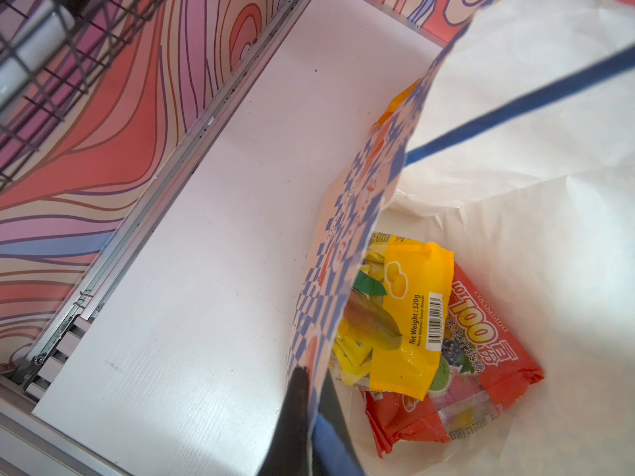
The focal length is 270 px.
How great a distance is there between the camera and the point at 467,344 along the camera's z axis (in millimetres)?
279

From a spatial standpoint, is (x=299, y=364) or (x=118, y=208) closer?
(x=299, y=364)

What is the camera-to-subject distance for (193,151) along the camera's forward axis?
1.262 feet

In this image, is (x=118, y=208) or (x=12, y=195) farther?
(x=118, y=208)

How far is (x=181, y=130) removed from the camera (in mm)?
390

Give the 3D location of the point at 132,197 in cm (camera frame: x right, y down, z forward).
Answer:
(-26.2, -5.4, 36.2)

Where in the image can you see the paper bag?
[539,185]

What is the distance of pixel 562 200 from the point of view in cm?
18.8

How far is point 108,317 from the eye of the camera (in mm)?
299

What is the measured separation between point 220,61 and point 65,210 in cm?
28.6

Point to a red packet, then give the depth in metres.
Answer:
(498, 362), 0.263 metres

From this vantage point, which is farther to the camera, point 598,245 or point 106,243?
point 106,243

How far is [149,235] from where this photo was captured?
1.078ft

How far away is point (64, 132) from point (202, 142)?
16.6 centimetres

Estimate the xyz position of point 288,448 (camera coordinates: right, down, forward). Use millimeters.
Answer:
(-7, 45, 61)

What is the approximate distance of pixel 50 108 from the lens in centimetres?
21.4

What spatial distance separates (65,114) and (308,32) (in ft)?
1.178

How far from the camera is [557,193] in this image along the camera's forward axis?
18.8 cm

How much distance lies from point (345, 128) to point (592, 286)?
0.315 meters
